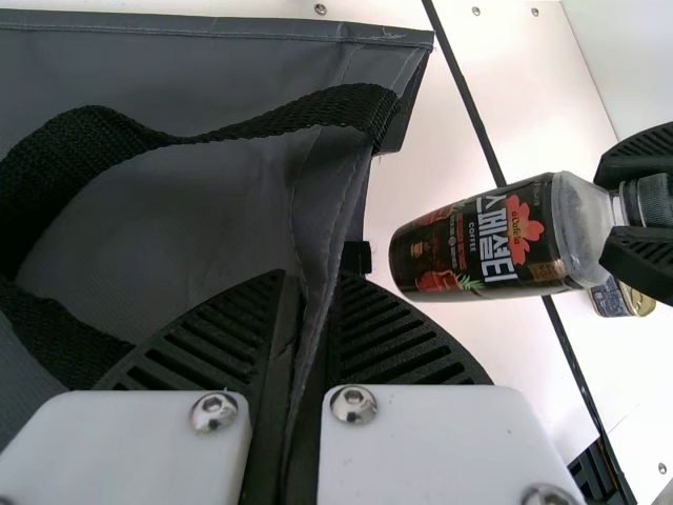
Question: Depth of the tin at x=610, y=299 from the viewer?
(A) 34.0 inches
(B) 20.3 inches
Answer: B

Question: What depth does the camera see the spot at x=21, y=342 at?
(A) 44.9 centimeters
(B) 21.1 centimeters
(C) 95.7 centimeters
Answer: B

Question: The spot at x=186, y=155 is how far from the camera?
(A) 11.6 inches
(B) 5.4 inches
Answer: A

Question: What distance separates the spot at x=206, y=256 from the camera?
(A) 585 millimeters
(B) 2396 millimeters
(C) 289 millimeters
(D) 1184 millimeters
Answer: C

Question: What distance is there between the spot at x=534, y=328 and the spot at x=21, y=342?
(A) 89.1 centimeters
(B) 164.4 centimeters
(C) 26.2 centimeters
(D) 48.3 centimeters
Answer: D

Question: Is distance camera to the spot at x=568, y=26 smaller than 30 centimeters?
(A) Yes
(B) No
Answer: B

